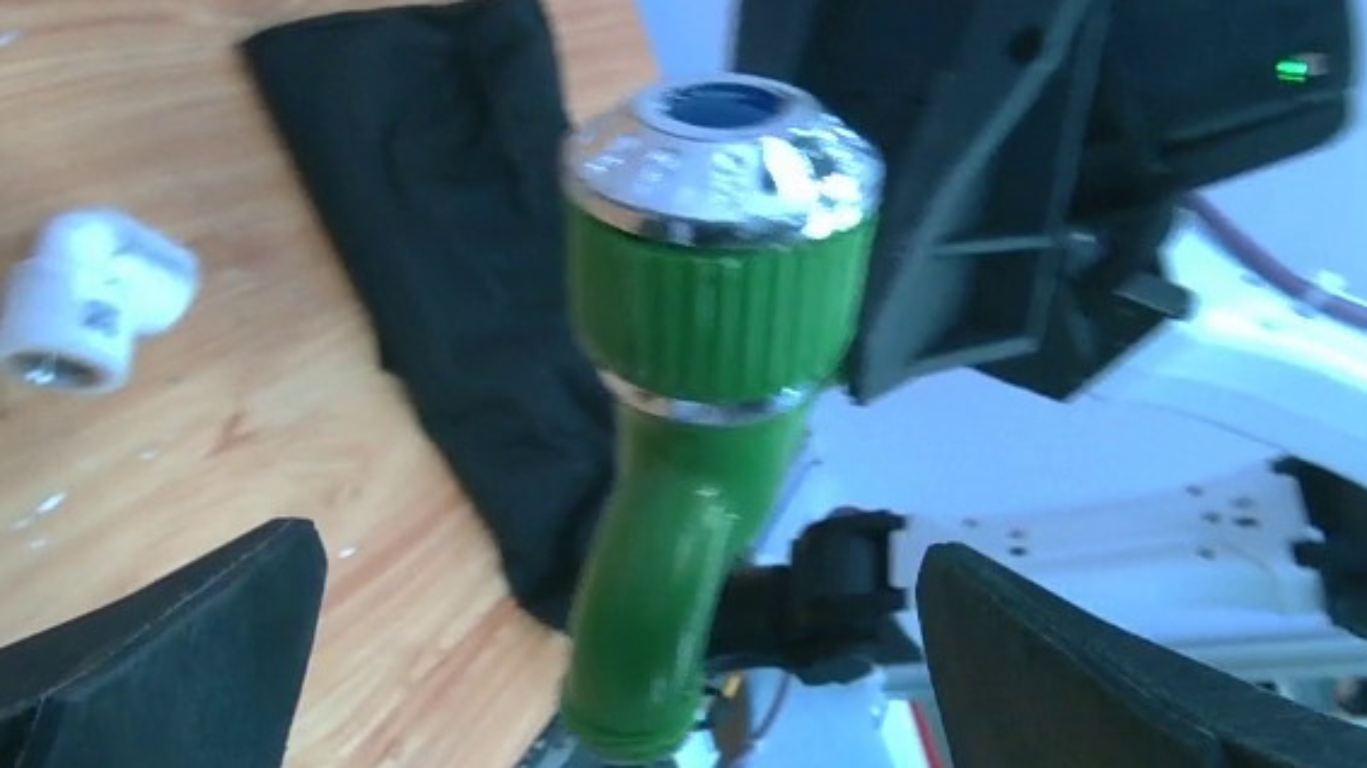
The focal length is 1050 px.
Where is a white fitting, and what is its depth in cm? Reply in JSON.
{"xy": [105, 283], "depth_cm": 31.0}
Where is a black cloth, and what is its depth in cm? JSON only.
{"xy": [409, 95], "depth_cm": 49.6}
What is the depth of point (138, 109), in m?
0.375
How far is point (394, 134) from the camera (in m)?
0.484
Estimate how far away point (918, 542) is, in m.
0.575
